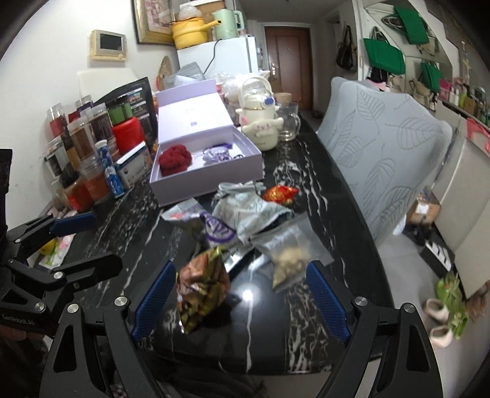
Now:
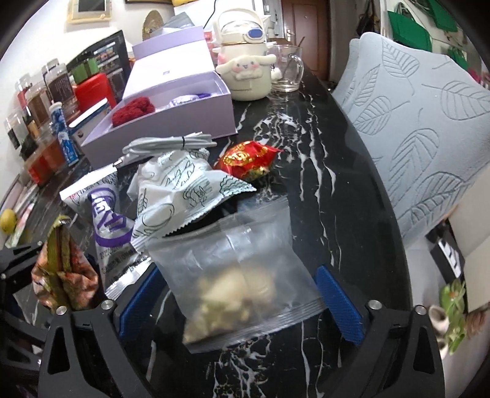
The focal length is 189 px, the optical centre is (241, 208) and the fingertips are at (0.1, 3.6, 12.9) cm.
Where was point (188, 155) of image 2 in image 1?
[257, 195]
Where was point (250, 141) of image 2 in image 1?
[279, 185]
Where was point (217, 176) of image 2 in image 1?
[273, 204]
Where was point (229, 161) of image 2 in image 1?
[273, 197]
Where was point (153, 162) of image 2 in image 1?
[232, 197]
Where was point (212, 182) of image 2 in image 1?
[272, 207]
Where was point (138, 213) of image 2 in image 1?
[237, 224]
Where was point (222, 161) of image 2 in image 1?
[269, 197]
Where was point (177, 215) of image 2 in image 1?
[259, 223]
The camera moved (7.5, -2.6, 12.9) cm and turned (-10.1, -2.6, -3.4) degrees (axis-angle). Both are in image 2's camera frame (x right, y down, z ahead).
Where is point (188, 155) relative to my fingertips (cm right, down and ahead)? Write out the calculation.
In image 1: (257, 195)
Lens distortion: small
Corrected for the turn = (257, 195) rotated by (10.1, 2.6, 3.4) degrees = (268, 162)
Disparity in x = 268 - 188 = 80 px
Pixels from centre = 268 - 241 = 27 px
Depth = (focal length * move right - pixels from centre * move ahead) / disparity = (189 * 7.5 - 27 * 12.9) / 80 = (1417.5 - 348.3) / 80 = 1069.2 / 80 = 13.4 cm
Right of the camera: about -3.9 cm
Down from the camera: about -4.0 cm
Offset = (right, down, depth) - fingertips = (-3.9, -4.0, 13.4) - (0.1, 3.6, 12.9) = (-4.0, -7.6, 0.5) cm
Between the fingers? no
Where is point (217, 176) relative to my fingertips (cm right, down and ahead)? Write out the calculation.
In image 1: (273, 204)
Lens distortion: small
Corrected for the turn = (273, 204) rotated by (10.1, 2.6, 3.4) degrees = (284, 172)
Disparity in x = 284 - 217 = 67 px
Pixels from centre = 284 - 241 = 43 px
Depth = (focal length * move right - pixels from centre * move ahead) / disparity = (189 * 7.5 - 43 * 12.9) / 67 = (1417.5 - 554.7) / 67 = 862.8 / 67 = 12.9 cm
Right of the camera = (x - centre x) * depth / focal length = (217 - 241) * 12.9 / 189 = -1.6 cm
Down from the camera = (y - centre y) * depth / focal length = (176 - 208) * 12.9 / 189 = -2.2 cm
Offset = (right, down, depth) - fingertips = (-1.6, -2.2, 12.9) - (0.1, 3.6, 12.9) = (-1.7, -5.8, 0.0) cm
Between the fingers? no
